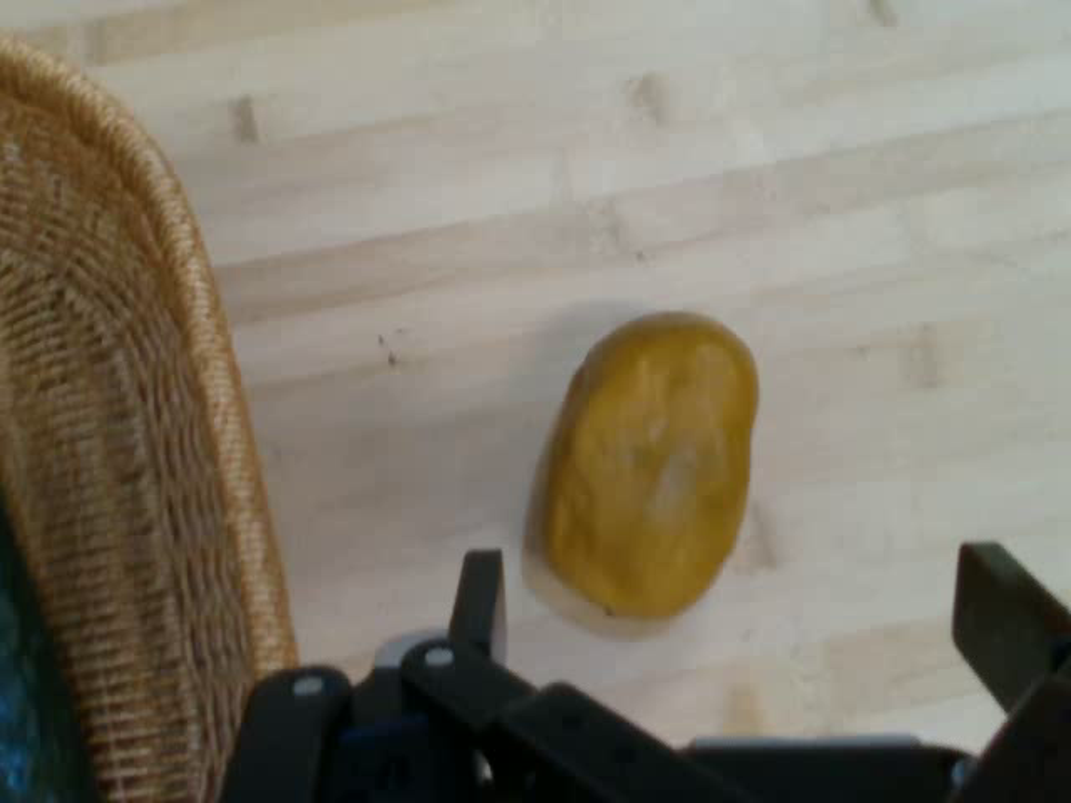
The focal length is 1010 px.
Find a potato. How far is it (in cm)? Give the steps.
Pixel: (650, 462)
Endpoints: (613, 614), (686, 313)
Span in the image = sqrt((686 - 613)**2 + (614 - 313)**2) = 310 px
Physical span ~ 9.2 cm
Distance from the camera = focal length * physical span / span in the image = 1010 * 9.2 / 310 = 30.0 cm
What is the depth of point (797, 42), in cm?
39.4
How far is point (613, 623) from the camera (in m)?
0.318
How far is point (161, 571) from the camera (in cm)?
32.2
